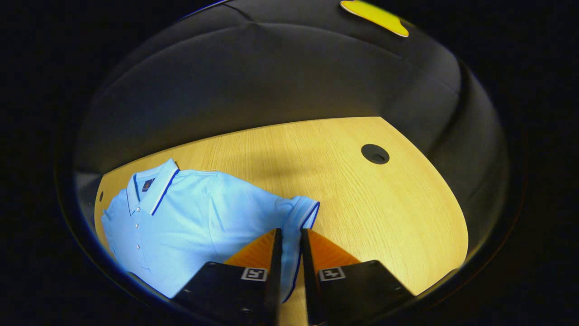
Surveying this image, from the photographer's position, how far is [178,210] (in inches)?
6.26

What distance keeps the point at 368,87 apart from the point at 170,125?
1.372ft

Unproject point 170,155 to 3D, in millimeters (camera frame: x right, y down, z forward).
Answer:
(-272, -30, 246)

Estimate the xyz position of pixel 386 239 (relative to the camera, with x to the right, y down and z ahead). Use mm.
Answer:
(110, 95, 119)

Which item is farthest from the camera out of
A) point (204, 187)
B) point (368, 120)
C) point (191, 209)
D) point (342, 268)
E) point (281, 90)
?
point (368, 120)

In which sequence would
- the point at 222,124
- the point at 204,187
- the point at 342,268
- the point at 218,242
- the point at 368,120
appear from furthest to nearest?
the point at 368,120
the point at 222,124
the point at 204,187
the point at 218,242
the point at 342,268

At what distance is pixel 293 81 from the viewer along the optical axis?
0.205 metres

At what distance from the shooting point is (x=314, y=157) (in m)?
0.222

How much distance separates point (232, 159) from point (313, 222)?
0.166 metres

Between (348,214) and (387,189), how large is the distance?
0.079 metres

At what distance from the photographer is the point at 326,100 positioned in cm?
25.6

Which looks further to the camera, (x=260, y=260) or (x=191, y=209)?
(x=191, y=209)

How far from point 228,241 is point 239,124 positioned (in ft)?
0.784

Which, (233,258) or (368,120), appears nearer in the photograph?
(233,258)

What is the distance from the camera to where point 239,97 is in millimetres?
211

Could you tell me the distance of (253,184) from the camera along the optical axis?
19.1cm

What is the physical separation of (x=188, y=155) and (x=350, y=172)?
0.300 meters

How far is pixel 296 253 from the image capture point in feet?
0.392

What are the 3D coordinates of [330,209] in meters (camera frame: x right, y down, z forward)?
(0.047, 0.056, 0.157)

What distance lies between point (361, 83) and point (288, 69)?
0.505ft

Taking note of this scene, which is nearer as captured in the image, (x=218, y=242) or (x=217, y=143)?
(x=218, y=242)

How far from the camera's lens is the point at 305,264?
0.084 metres

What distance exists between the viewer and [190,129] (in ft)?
0.786
